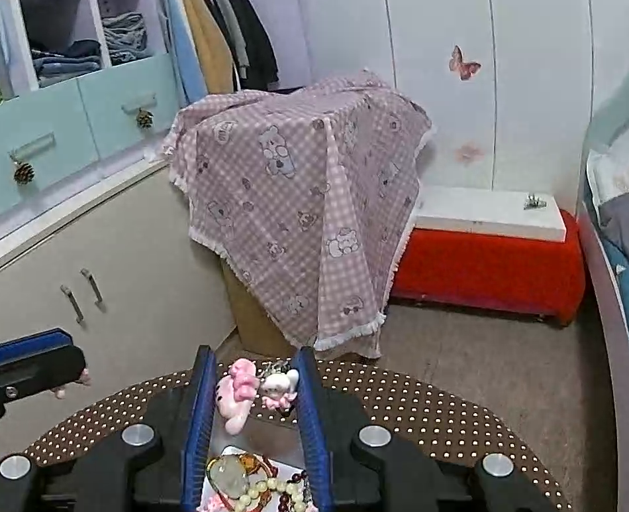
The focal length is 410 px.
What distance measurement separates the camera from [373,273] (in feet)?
3.691

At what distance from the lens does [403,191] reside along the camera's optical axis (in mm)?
1345

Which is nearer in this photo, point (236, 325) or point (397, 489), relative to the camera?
point (397, 489)

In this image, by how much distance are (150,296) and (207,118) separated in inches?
21.12

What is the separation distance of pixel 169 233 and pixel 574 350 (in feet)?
4.670

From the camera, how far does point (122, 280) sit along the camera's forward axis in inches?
37.70

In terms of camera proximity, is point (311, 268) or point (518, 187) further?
point (518, 187)

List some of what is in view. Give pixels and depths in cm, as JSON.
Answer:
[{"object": "red bench", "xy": [486, 263], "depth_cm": 132.7}, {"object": "cream cabinet", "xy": [42, 303], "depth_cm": 73.6}, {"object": "pink-checked covered box", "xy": [307, 203], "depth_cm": 101.8}]

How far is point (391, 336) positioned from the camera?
1.454m

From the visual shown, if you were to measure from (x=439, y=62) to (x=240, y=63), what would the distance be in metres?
0.735

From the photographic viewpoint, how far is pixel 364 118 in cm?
109.9

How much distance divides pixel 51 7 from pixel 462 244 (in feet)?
4.863

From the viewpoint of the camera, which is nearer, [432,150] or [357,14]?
[357,14]

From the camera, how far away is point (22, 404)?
0.683 meters

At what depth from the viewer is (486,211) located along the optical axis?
1.379 m

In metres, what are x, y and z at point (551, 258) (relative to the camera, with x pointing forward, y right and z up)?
(1.217, 0.808, -0.007)

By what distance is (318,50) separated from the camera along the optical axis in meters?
1.503

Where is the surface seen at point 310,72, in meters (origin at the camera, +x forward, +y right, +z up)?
(1.543, 0.003, 0.737)
